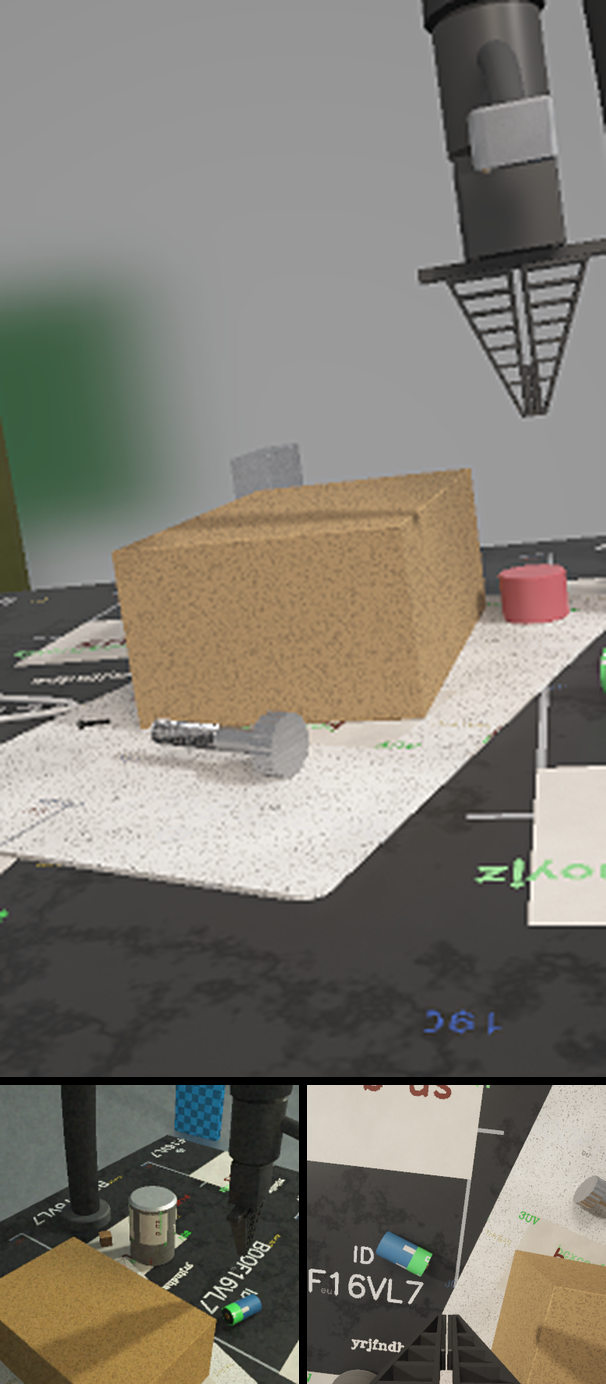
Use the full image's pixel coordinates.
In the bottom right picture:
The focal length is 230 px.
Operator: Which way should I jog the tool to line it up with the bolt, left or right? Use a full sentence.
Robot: Compared with the jaws, the bolt is off to the right.
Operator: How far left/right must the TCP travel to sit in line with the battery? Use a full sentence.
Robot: Compared with the fingertips, the battery sits off to the side by 1.7 inches to the left.
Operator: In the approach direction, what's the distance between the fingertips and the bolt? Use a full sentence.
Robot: The axial distance from the jaws to the bolt is 4.4 inches.
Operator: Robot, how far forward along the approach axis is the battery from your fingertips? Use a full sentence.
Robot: To be level with the battery, the gripper must still advance 4.6 inches.
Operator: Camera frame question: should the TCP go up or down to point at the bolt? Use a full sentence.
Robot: The gripper, to aim squarely at the bolt, must move in the image up.
